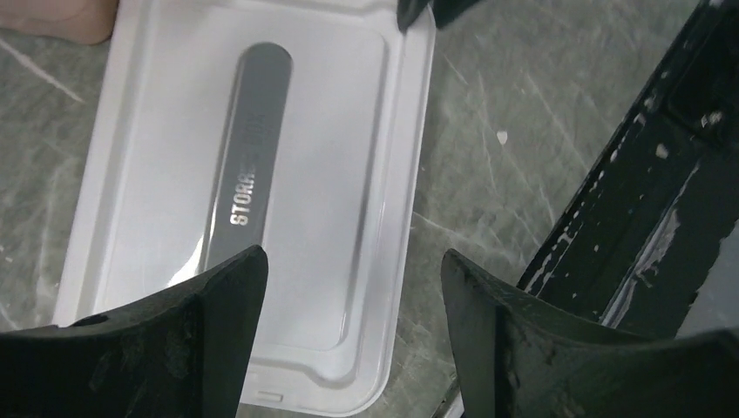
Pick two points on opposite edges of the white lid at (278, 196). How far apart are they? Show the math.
Real span ≈ 21.8 cm
Edge pixels: (87, 168), (410, 216)
Apparent span = √((410 − 87)² + (216 − 168)²) = 327 px
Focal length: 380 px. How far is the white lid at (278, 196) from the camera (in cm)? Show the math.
Distance = focal length × real span / apparent span = 380 × 21.8 / 327 = 25.3 cm
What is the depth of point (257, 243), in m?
0.255
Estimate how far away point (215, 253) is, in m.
0.255
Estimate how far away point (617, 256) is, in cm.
28.7
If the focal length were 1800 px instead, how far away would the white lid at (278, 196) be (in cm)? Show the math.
Distance = focal length × real span / apparent span = 1800 × 21.8 / 327 = 120.0 cm
